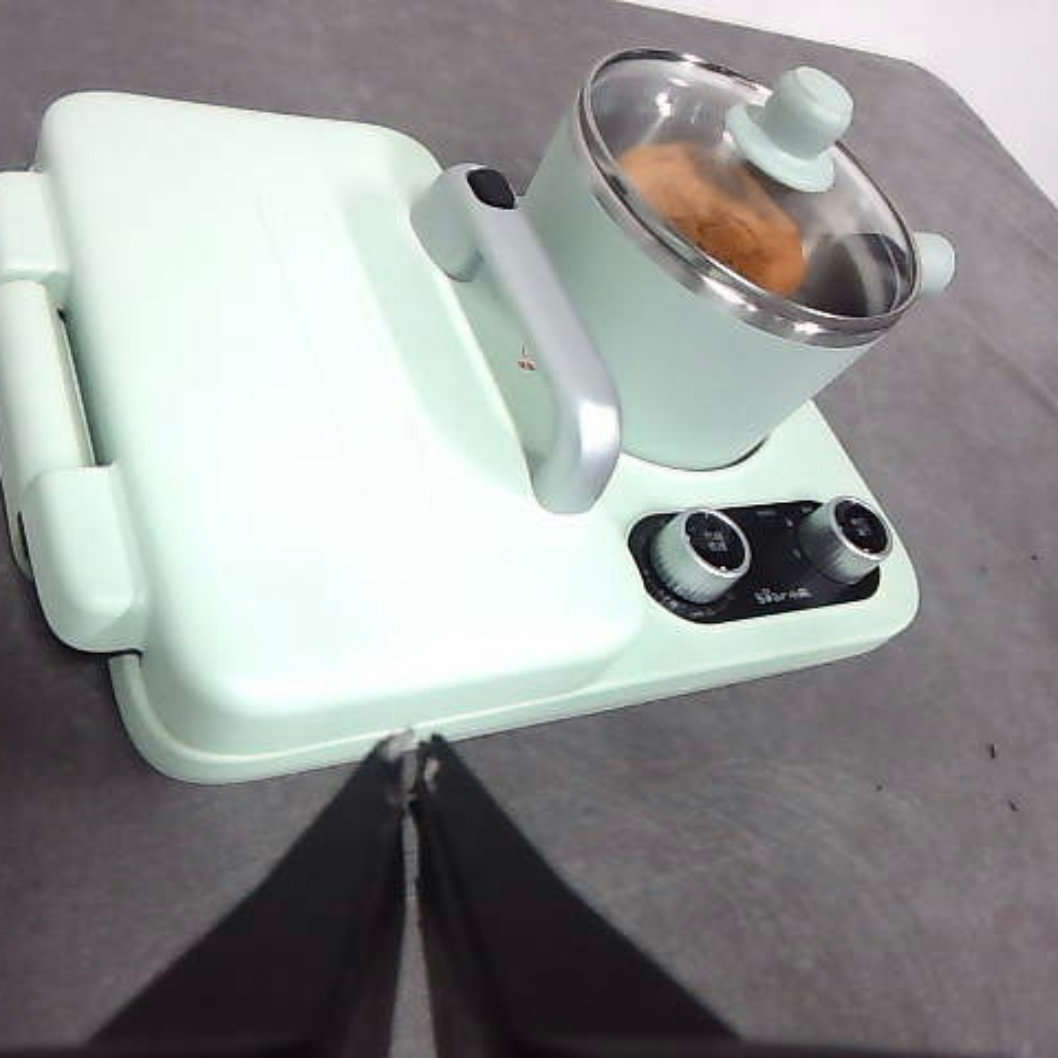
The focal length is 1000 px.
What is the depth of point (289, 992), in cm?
7.2
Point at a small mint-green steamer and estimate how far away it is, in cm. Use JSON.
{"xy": [682, 331], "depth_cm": 37.0}
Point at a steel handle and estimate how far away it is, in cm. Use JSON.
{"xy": [538, 331], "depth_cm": 33.7}
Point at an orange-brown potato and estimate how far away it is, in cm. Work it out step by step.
Pixel: (708, 203)
Opposite edges: (646, 146), (803, 277)
Span in the image = sqrt((803 - 646)^2 + (277 - 146)^2) = 204 px
Real span ≈ 8.5 cm
Depth = focal length * real span / span in the image = 1000 * 8.5 / 204 = 41.7 cm
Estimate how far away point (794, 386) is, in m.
0.40
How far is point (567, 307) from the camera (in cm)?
34.3
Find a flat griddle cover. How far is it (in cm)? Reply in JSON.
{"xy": [287, 397], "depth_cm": 32.3}
